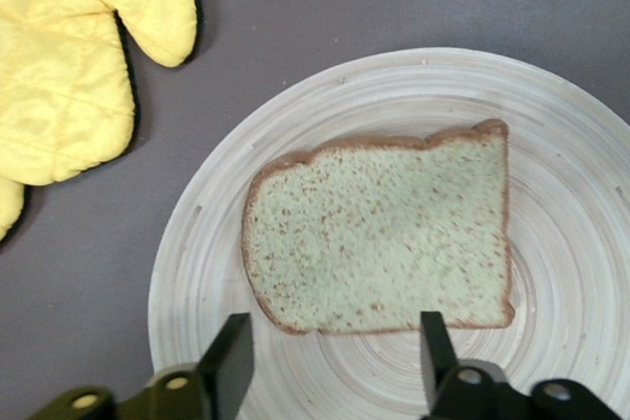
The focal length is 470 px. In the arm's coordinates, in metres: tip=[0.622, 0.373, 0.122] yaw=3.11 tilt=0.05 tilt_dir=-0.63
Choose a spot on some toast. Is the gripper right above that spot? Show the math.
Toast: pixel (381, 247)
Where the gripper would land: (352, 256)
Gap right in the picture ≈ 0.017 m
Gap up in the picture ≈ 0.006 m
Picture right, in the arm's axes = (cos(yaw), sin(yaw)) = (cos(3.11), sin(3.11)) = (-1.000, 0.032)
Picture up, in the arm's axes = (-sin(yaw), cos(yaw)) = (-0.032, -1.000)
Move = gap right × picture right + gap up × picture up = 0.017 × (-1.000, 0.032) + 0.006 × (-0.032, -1.000) = (-0.017, -0.005) m
Goal = tip + move = (0.622, 0.373) + (-0.017, -0.005) = (0.605, 0.368) m
Length of the move = √((-0.017)² + (-0.005)²) = 0.018 m
Lined up (within 0.02 m)? 0.018 < 0.02, so yes
